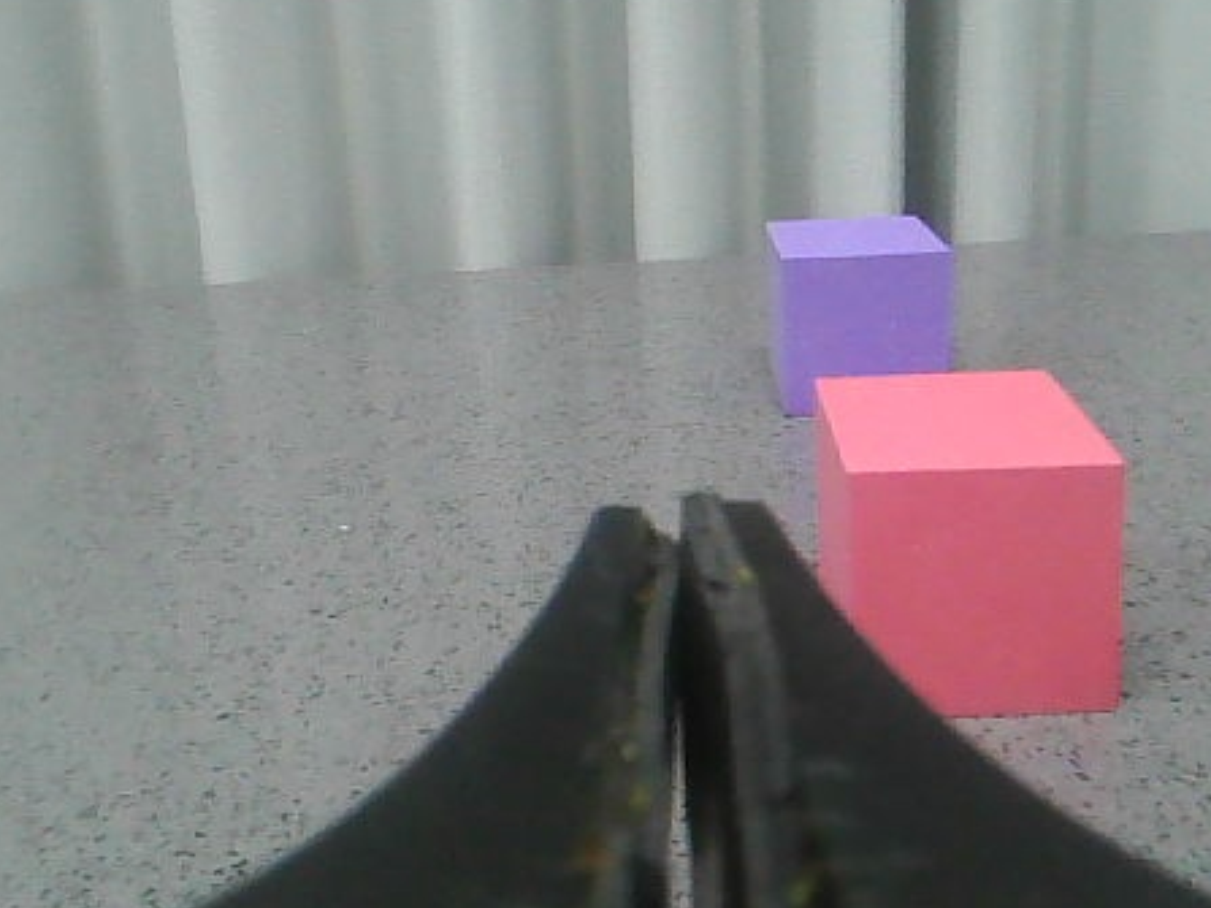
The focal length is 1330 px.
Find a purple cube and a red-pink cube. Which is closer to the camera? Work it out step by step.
Purple cube: pixel (862, 283), depth ≈ 47.4 cm
Red-pink cube: pixel (971, 486), depth ≈ 28.7 cm
Compare the depths: 28.7 < 47.4
Closer to the camera: red-pink cube
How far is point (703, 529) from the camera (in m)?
0.114
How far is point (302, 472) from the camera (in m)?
0.458
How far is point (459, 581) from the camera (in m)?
0.376
